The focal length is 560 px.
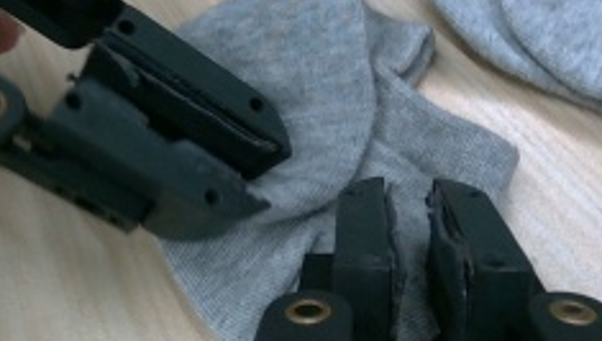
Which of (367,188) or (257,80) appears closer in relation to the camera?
(367,188)

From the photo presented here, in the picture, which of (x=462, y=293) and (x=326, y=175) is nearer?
(x=462, y=293)

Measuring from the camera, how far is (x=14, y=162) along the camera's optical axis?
0.096 metres

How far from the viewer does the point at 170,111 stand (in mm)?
98

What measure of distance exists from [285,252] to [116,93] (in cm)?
4.0

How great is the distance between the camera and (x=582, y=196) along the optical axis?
0.117 m

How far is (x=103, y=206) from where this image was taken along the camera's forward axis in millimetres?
104

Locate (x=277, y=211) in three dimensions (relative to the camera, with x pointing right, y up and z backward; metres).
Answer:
(-0.004, -0.008, -0.103)

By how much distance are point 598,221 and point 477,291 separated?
6.2 centimetres

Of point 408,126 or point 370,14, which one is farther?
point 370,14

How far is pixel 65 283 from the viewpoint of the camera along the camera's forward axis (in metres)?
0.131

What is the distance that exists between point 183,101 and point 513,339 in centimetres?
6.4

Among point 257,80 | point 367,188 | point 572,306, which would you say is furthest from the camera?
point 257,80

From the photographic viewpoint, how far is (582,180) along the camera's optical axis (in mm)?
118

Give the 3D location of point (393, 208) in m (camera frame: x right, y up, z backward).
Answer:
(0.016, -0.007, -0.097)

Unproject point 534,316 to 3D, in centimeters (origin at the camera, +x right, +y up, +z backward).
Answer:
(2.7, -1.7, -6.2)

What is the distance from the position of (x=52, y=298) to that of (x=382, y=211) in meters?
0.084

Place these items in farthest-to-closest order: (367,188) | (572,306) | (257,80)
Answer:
(257,80)
(367,188)
(572,306)

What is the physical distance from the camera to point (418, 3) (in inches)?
6.06

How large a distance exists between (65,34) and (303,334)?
0.082 meters

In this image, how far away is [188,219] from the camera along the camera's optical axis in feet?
0.309

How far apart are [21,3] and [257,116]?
1.98 inches

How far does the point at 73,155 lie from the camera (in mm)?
99
